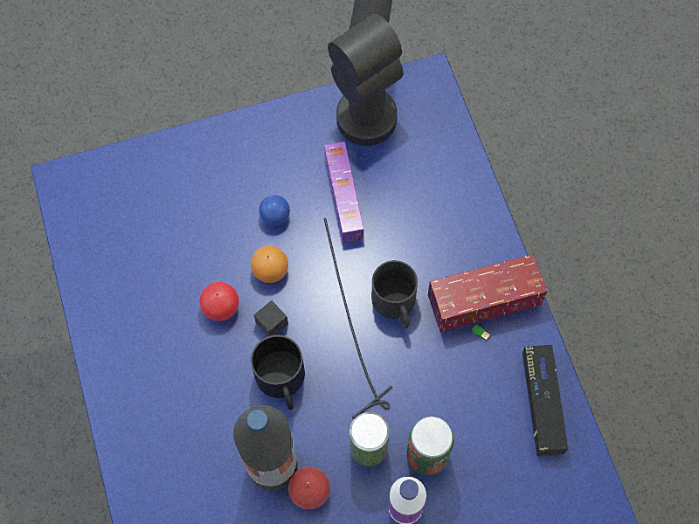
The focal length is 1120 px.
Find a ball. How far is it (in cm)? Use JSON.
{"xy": [274, 210], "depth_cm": 208.6}
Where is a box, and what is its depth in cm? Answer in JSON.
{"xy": [487, 293], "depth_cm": 200.4}
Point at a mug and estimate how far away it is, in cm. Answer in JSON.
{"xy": [278, 367], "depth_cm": 202.2}
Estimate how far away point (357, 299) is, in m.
2.075
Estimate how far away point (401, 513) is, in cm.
182.7
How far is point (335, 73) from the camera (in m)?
2.057
